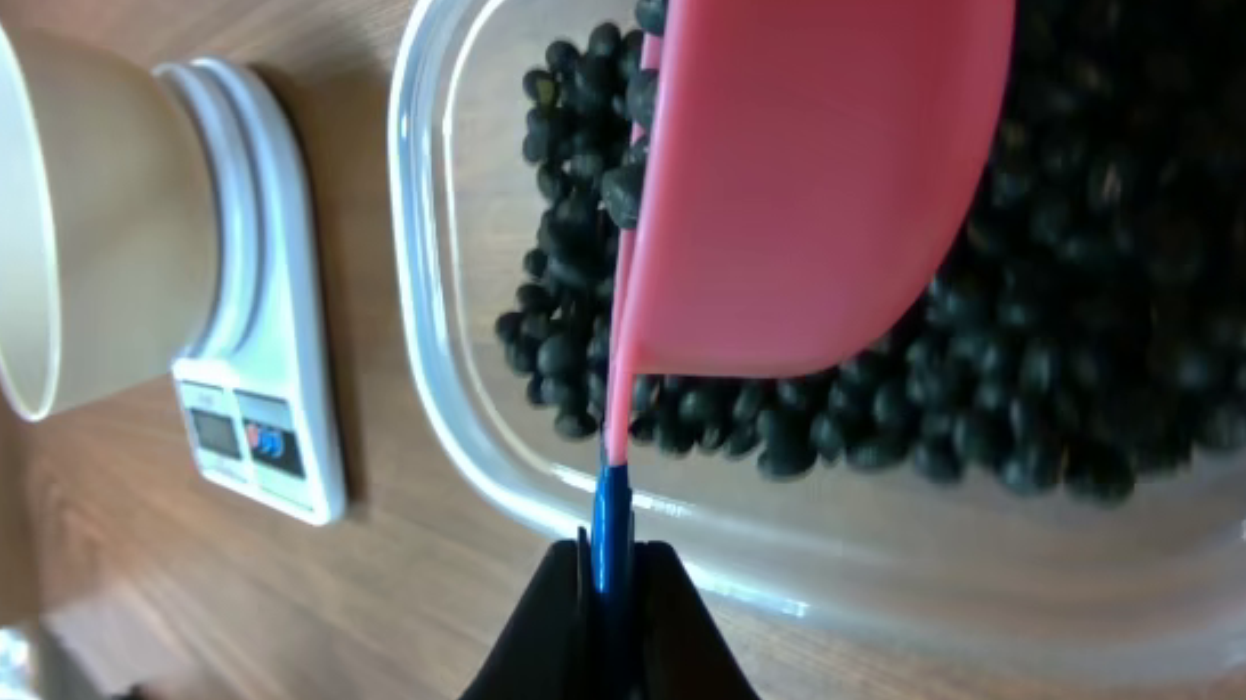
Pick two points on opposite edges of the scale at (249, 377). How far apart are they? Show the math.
Real size ≈ 21.6 cm
Edges: (214, 60), (267, 504)
Apparent size = √((267 - 214)² + (504 - 60)²) = 447 px
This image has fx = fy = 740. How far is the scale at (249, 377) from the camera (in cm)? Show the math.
Distance from the camera = focal length · real size / apparent size = 740 · 21.6 / 447 = 35.8 cm
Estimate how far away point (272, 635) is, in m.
0.435
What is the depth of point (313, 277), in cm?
32.8
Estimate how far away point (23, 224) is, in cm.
36.8
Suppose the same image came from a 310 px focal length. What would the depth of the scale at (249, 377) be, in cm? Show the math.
Distance from the camera = focal length · real size / apparent size = 310 · 21.6 / 447 = 15.0 cm
